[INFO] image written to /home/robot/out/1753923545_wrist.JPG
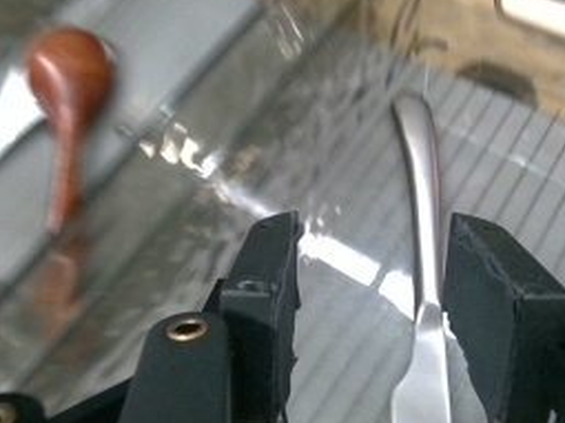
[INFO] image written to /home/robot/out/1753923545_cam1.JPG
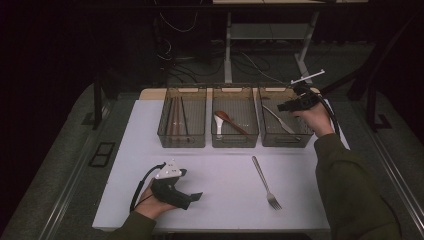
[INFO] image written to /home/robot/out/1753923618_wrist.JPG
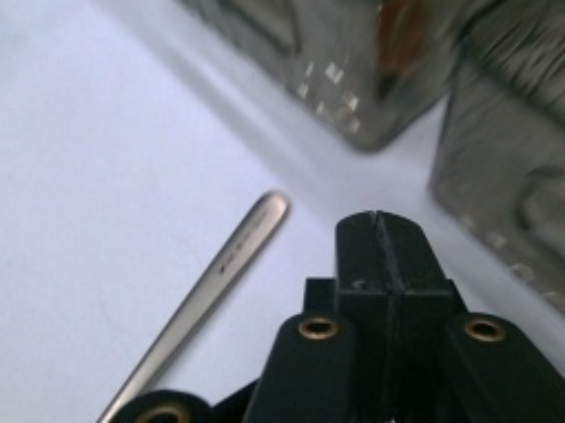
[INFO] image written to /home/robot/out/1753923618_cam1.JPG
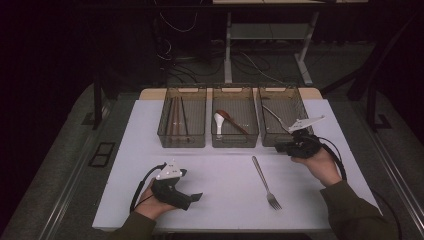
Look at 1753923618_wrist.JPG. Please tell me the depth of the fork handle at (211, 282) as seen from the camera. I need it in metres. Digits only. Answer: 0.176
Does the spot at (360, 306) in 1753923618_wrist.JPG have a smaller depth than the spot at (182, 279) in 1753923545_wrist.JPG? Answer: yes
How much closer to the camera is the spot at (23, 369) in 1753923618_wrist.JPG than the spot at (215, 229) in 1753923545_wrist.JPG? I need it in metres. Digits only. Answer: 0.042
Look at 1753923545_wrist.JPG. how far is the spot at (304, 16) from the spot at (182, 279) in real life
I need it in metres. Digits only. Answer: 0.121
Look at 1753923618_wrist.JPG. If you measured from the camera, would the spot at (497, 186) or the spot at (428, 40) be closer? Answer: spot at (497, 186)
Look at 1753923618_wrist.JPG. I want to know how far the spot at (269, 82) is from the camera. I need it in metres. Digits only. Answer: 0.215
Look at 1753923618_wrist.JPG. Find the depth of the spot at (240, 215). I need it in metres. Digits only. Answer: 0.188
